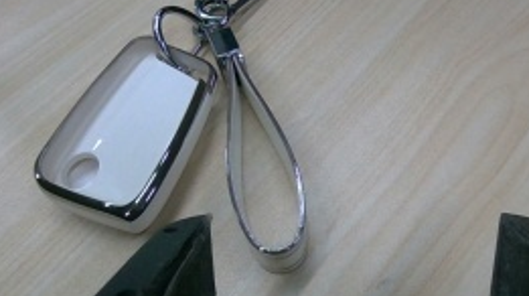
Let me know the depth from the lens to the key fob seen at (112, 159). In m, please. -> Roughly 0.137 metres.
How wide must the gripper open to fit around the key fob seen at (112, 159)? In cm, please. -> Roughly 4.2 centimetres.
